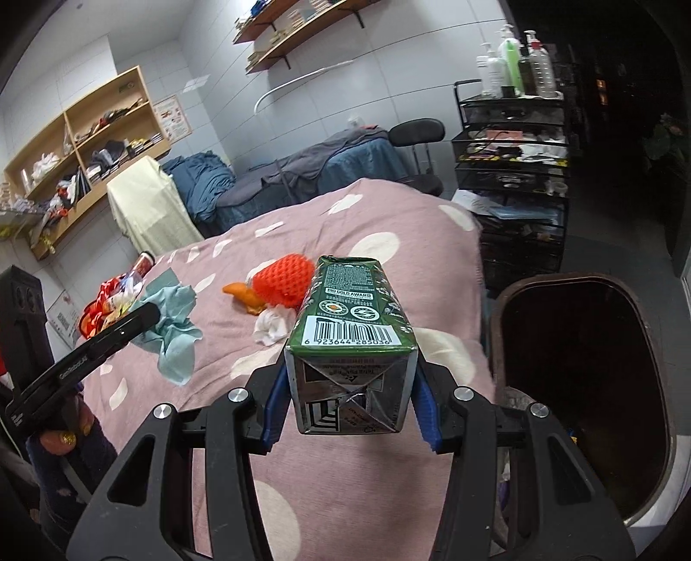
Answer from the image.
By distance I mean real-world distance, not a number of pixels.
direct distance the spot at pixel (x=244, y=89)–the spot at pixel (x=301, y=163) ... 1589 millimetres.
range to the spot at pixel (x=431, y=178) ... 1194 millimetres.
distance camera to the spot at pixel (x=321, y=243) ... 398 millimetres.
the spot at pixel (x=232, y=294) depth (from camera) ... 379 millimetres.
nearer item, the spot at pixel (x=244, y=89) vs the spot at pixel (x=423, y=146) ... The spot at pixel (x=423, y=146).
